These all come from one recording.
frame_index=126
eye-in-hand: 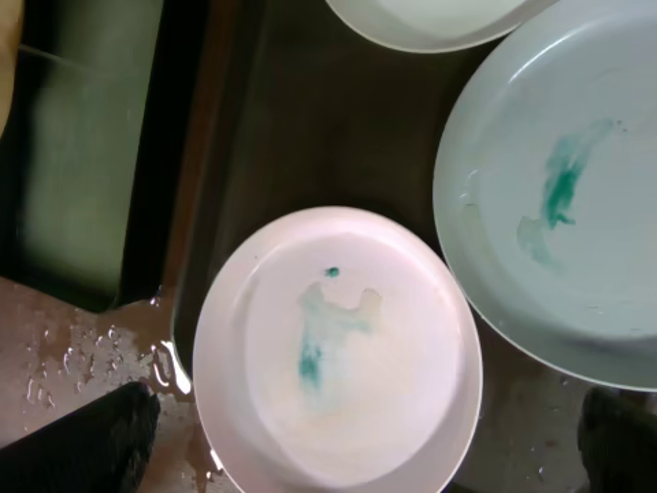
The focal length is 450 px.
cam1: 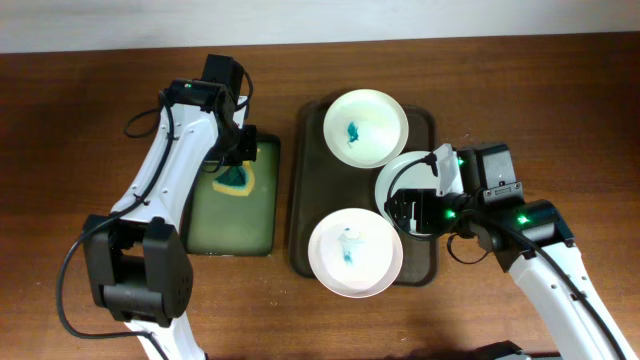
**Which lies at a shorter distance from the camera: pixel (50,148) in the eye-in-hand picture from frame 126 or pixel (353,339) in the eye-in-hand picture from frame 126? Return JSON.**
{"estimate": "pixel (353,339) in the eye-in-hand picture from frame 126"}

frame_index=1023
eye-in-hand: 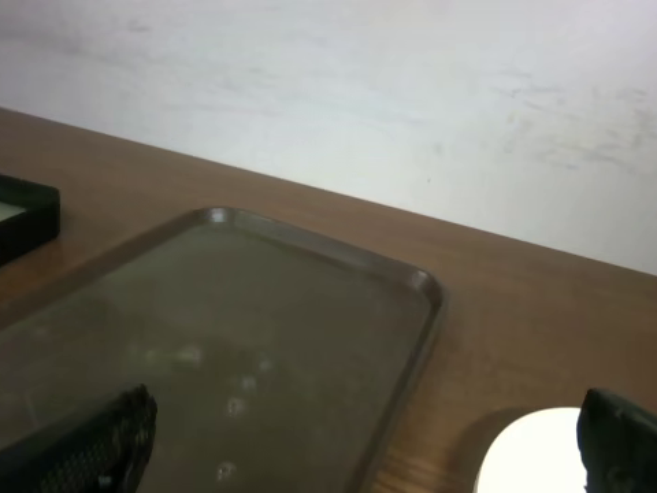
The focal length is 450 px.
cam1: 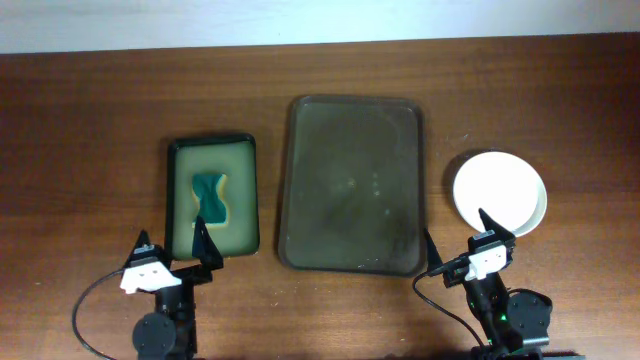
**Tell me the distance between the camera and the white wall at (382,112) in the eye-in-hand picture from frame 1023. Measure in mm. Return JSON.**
{"estimate_mm": 591}

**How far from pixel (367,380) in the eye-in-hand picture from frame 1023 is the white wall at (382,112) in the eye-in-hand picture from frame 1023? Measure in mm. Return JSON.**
{"estimate_mm": 384}

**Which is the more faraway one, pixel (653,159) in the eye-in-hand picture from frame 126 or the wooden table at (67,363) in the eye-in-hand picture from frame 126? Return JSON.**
{"estimate": "wooden table at (67,363) in the eye-in-hand picture from frame 126"}

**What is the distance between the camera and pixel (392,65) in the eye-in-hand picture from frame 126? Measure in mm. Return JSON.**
{"estimate_mm": 278}

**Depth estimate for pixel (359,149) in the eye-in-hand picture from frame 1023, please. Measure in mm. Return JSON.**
{"estimate_mm": 625}

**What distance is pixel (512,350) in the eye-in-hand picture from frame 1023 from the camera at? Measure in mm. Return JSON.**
{"estimate_mm": 385}

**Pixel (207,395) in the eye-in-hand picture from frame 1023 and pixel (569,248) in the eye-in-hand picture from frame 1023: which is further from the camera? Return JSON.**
{"estimate": "pixel (569,248) in the eye-in-hand picture from frame 1023"}

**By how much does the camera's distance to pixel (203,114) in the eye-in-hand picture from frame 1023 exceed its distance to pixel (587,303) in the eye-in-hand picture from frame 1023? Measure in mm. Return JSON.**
{"estimate_mm": 216}

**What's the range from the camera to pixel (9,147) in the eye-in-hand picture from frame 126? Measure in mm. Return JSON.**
{"estimate_mm": 423}

